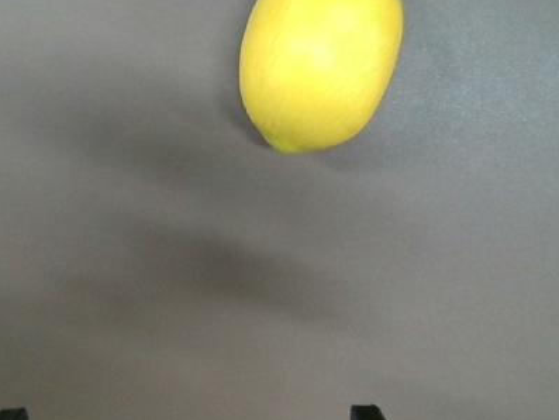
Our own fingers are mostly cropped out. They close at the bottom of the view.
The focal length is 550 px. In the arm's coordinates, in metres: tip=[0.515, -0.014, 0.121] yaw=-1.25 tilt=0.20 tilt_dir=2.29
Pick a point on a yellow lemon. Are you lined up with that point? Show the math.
Yellow lemon: at (320, 44)
Going straight down, the gripper lands at: (245, 291)
Error right in the image ≈ 0.036 m
Error up in the image ≈ 0.111 m
Image right, in the arm's axes = (cos(yaw), sin(yaw)) = (cos(-1.25), sin(-1.25)) = (0.315, -0.949)
Image up, in the arm's axes = (-sin(yaw), cos(yaw)) = (0.949, 0.315)
Move = error right · image right + error up · image up = 0.036 · (0.315, -0.949) + 0.111 · (0.949, 0.315) = (0.117, 0.001) m
New position = tip + move = (0.515, -0.014) + (0.117, 0.001) = (0.632, -0.013) m
Length of the move = √(0.117² + 0.001²) = 0.117 m
Lined up (within 0.02 m)? 0.117 ≥ 0.02, so no
